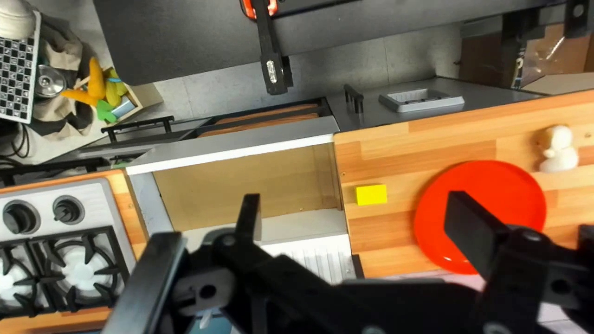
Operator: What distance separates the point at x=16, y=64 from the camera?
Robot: 38.1 in.
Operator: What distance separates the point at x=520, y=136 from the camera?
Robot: 18.9 in.
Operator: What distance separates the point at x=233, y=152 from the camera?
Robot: 21.2 in.
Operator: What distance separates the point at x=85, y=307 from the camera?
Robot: 23.2 in.
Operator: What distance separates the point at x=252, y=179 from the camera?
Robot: 24.8 in.
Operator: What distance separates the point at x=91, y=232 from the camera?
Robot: 22.2 in.
